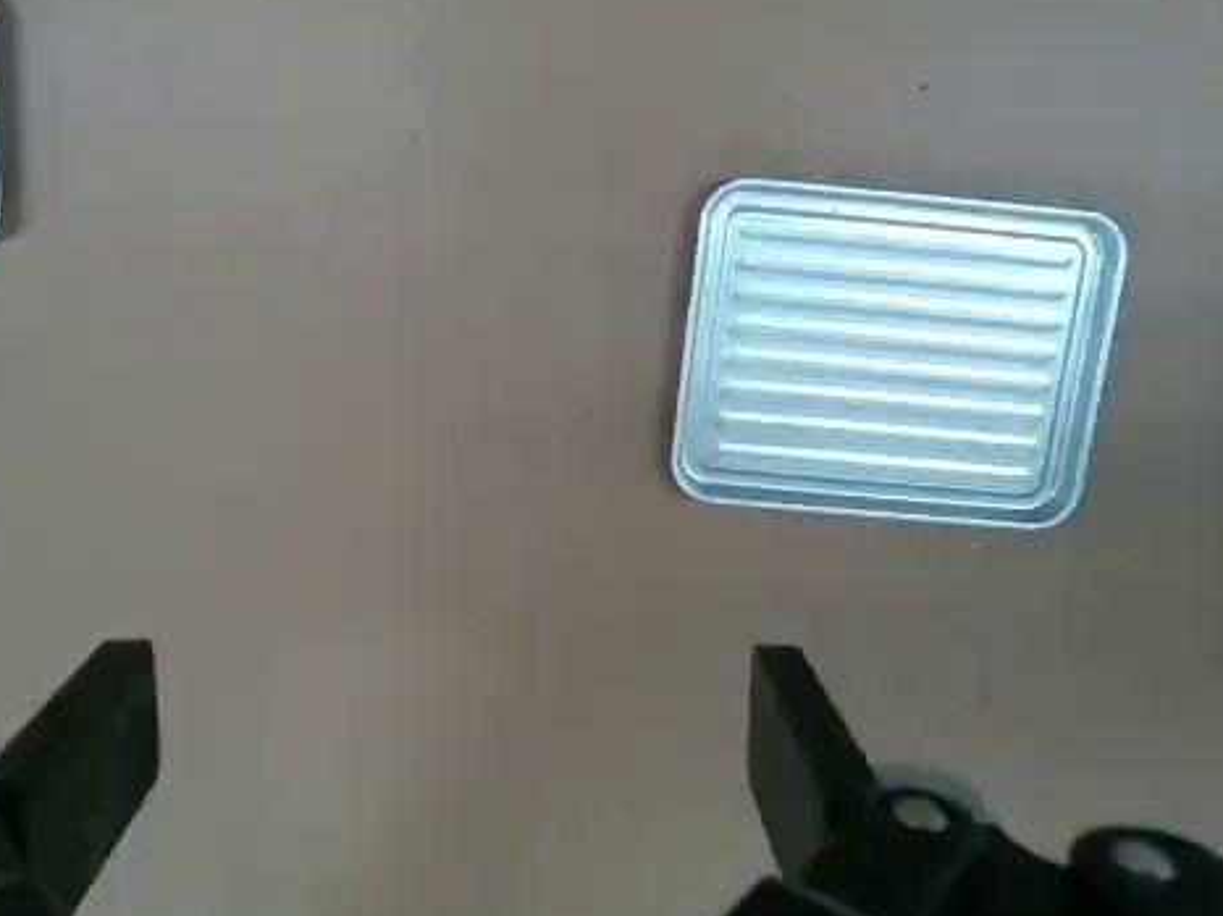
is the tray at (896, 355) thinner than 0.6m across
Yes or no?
yes
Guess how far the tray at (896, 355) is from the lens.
0.621m
